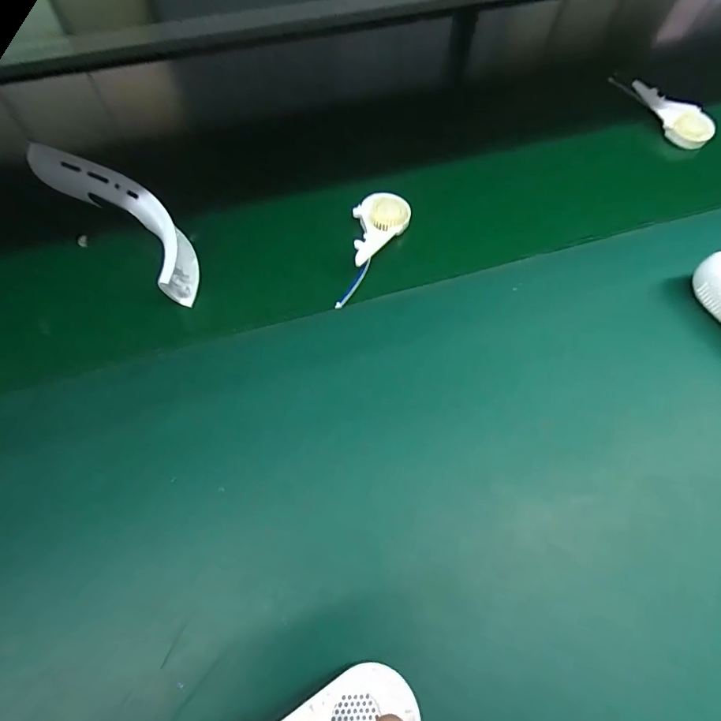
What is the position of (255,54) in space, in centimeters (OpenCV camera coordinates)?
(-12.2, -35.8, 51.3)

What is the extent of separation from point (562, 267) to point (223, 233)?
0.322 metres

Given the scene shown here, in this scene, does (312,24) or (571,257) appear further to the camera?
(312,24)

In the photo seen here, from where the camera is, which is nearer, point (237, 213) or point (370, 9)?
point (237, 213)

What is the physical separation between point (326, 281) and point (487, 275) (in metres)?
0.258

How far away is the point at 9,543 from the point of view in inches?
14.62

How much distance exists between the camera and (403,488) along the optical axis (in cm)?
42.9

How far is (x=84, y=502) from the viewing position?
0.383 m

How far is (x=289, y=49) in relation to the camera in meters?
0.533

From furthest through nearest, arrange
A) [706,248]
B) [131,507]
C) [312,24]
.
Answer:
1. [312,24]
2. [131,507]
3. [706,248]

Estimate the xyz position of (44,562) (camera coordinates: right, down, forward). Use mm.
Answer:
(-280, 179, 390)

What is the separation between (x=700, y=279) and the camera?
346mm

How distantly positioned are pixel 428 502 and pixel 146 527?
0.277 m

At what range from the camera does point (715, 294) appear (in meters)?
0.340

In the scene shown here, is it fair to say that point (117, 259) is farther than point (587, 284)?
Yes

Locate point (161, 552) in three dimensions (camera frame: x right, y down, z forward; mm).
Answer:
(-207, 200, 457)

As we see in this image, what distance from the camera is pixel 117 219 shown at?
46.8 centimetres

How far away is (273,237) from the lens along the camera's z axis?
1.672 feet

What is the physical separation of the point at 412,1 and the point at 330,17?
4.40 inches

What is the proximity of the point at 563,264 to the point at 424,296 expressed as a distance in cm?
11.4

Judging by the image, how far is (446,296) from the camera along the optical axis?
36.6 cm

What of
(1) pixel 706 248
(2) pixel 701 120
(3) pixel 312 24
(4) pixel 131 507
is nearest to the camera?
(1) pixel 706 248

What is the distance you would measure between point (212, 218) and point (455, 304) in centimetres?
25.5
